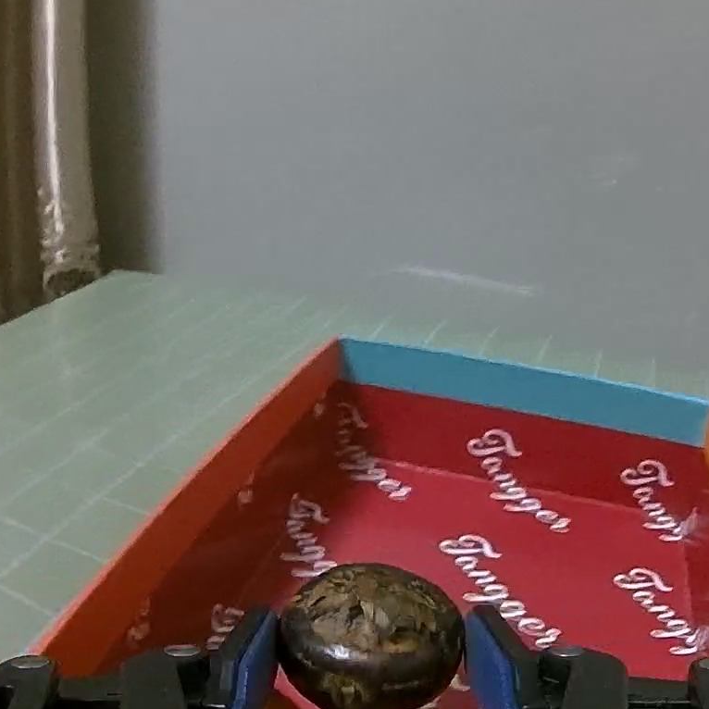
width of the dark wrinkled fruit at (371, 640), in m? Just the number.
0.033
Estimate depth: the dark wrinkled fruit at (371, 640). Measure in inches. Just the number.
5.0
